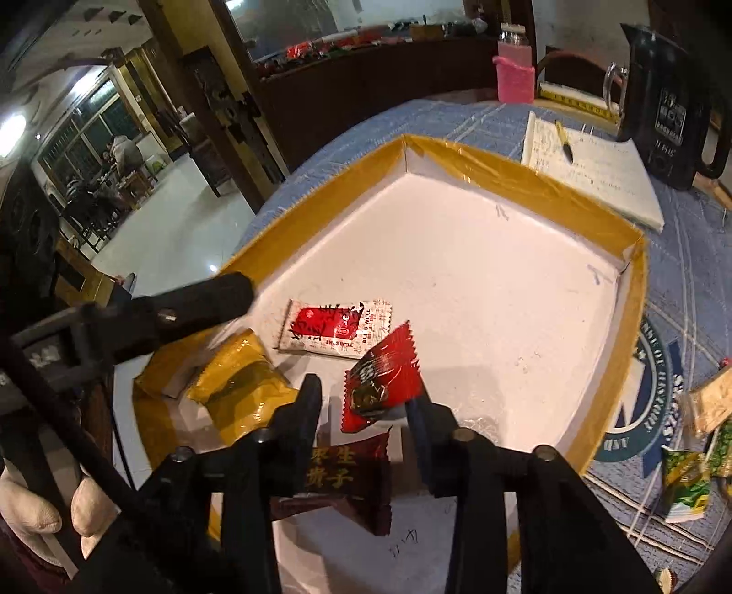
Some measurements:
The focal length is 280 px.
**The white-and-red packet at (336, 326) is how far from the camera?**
It's about 6.5 inches away.

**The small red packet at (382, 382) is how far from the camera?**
It's about 4.0 inches away.

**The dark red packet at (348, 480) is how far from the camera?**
It's about 3.9 inches away.

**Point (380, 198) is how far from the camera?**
It's about 9.4 inches away.

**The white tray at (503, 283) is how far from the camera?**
It's about 6.6 inches away.

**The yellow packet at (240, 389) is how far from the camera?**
It's about 5.6 inches away.

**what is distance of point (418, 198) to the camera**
Looks like 9.0 inches.

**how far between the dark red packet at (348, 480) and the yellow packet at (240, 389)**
I get 3.1 inches.

